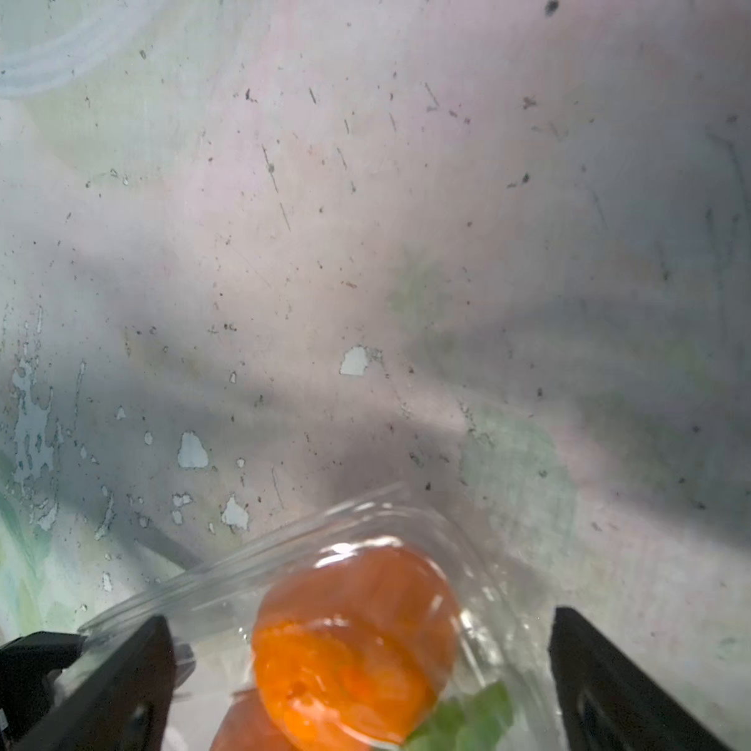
(1) Estimate the left/right move needed to align the gripper with the orange seen at <358, 699>.
Solution: 0.2 cm to the right
(2) What vertical jog, in the end effector's frame, puts the fingertips in line with the orange seen at <358, 699>?
Solution: 4.2 cm down
(3) Depth reading at the orange seen at <358, 699>?
Solution: about 12.2 cm
